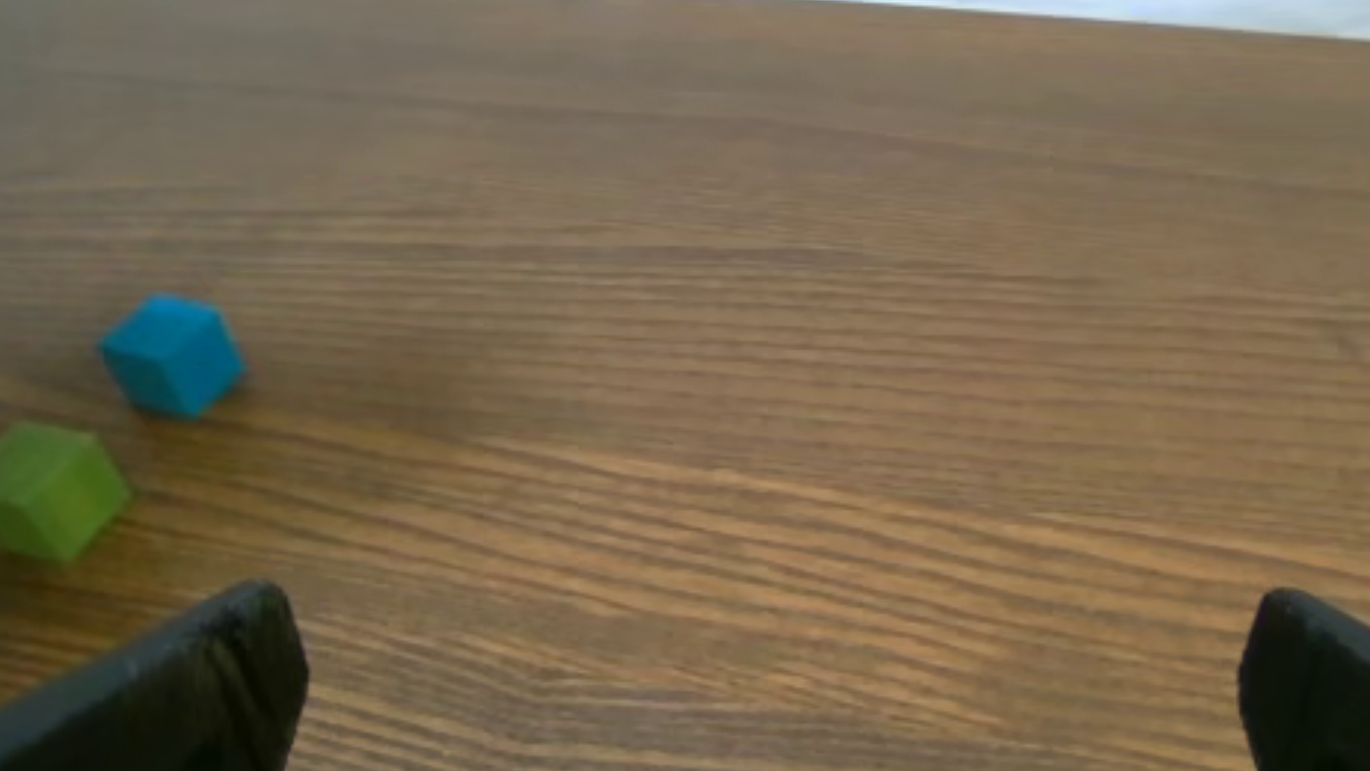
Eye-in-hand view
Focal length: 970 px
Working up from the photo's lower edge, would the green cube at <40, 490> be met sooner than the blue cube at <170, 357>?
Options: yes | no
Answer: yes
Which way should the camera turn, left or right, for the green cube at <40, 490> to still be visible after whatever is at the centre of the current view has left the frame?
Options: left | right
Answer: left
